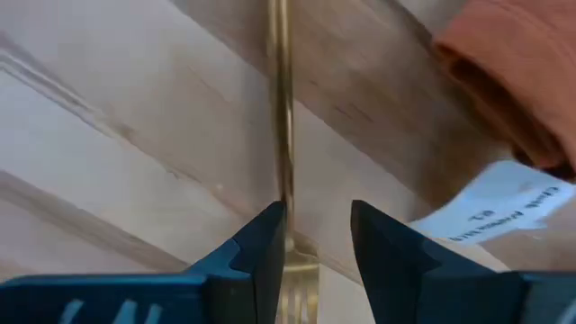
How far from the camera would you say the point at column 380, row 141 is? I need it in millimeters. approximately 125 mm
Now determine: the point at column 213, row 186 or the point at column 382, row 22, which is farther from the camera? the point at column 213, row 186
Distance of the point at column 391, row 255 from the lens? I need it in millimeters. approximately 71 mm
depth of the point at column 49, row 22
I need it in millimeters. approximately 101 mm
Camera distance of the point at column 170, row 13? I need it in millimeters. approximately 101 mm
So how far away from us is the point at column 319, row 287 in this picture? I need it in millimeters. approximately 162 mm
